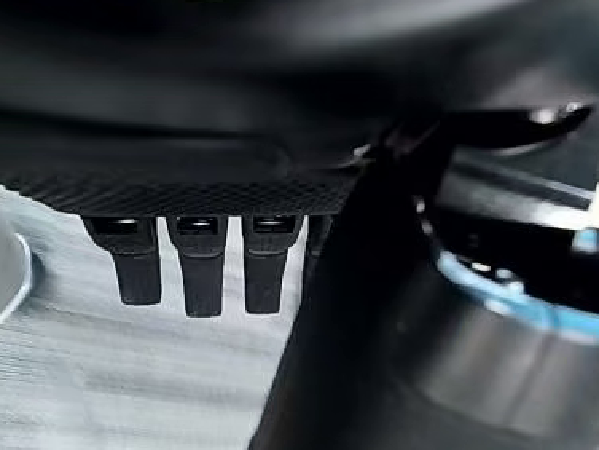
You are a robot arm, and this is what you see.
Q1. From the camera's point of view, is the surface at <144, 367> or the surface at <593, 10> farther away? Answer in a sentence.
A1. The surface at <144, 367>, it's more distant.

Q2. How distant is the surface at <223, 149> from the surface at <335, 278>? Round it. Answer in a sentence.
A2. It comes to 0.02 m.

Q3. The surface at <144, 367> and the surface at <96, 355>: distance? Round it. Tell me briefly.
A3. About 0.06 m, straight-line.

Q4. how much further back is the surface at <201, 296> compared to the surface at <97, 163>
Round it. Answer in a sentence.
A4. It's 0.11 m farther away.

